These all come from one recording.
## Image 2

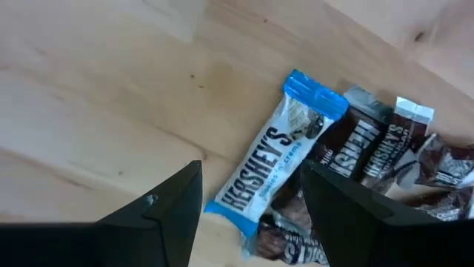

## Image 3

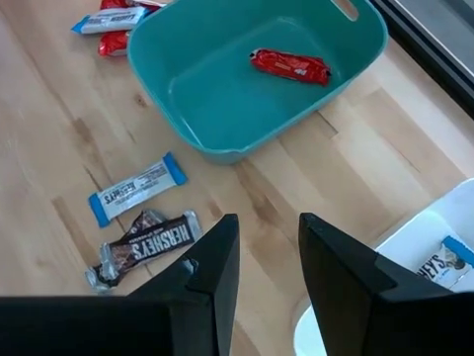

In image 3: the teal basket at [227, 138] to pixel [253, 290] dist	15 cm
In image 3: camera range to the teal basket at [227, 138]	33 cm
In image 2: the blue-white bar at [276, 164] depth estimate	12 cm
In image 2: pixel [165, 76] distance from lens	11 cm
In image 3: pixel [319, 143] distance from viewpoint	33 cm
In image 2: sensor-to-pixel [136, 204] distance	7 cm
